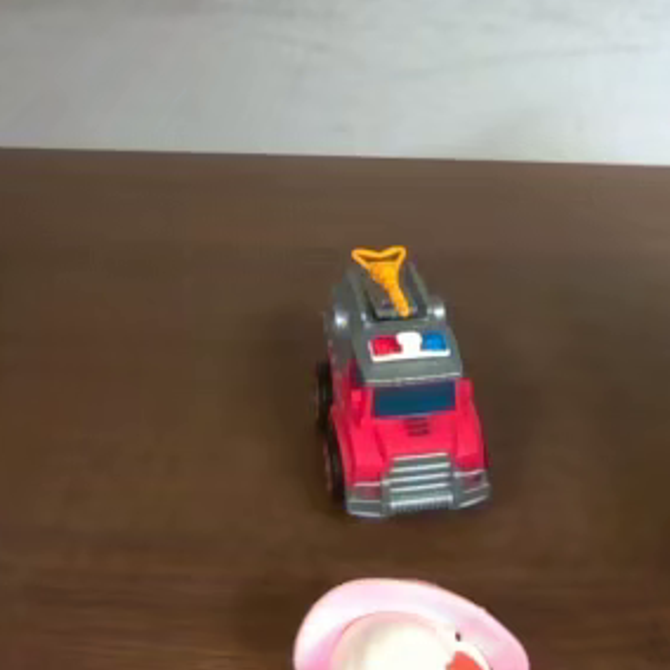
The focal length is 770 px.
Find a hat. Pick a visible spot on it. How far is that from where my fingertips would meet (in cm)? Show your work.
Where the fingertips would meet: at (337, 527), depth ≈ 9.5 cm
Hat: at (376, 619), depth ≈ 22.0 cm
Forward = object depth − fingertip depth = 22.0 − 9.5 = 12.5 cm
Right of the fingertips ≈ 1.0 cm
Down from the fingertips ≈ 7.1 cm
Distance = √(forward² + right² + down²) = √(12.5² + 1.0² + 7.1²) = 14.4 cm
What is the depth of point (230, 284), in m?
0.455
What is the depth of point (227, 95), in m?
0.609
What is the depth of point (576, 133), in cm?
60.2
